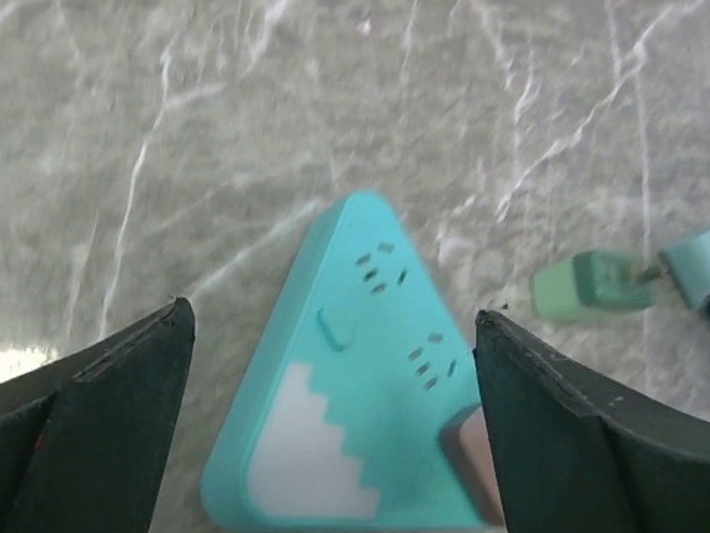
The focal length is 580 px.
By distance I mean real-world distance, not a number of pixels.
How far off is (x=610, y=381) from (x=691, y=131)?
1.304 ft

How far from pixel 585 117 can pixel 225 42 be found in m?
0.231

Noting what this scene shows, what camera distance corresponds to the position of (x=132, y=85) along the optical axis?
9.60 inches

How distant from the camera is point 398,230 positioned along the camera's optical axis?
24.5cm

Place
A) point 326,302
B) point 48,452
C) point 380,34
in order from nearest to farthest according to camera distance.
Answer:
point 48,452 < point 326,302 < point 380,34

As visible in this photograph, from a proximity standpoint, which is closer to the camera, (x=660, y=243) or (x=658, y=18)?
(x=660, y=243)

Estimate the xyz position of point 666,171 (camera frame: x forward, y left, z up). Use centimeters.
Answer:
(39.0, -21.2, 6.5)

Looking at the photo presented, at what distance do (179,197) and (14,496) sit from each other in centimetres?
17.7

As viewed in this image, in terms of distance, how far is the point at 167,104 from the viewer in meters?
0.248

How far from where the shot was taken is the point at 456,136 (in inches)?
12.41

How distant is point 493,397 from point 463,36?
0.268 meters

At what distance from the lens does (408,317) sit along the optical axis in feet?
0.757

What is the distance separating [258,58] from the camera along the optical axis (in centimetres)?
27.4

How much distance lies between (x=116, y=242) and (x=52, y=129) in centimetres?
5.1

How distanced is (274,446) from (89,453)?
0.304 ft

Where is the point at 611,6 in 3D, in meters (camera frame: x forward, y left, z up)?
(0.418, -0.189, 0.192)

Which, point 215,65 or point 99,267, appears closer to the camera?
point 99,267

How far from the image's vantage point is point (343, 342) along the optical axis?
20.5 centimetres

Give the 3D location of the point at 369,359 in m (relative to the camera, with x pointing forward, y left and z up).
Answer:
(0.212, -0.005, -0.034)

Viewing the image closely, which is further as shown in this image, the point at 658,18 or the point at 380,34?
the point at 658,18

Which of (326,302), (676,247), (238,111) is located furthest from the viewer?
(676,247)

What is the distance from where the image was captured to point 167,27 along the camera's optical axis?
0.846ft

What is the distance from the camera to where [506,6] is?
36.6 cm
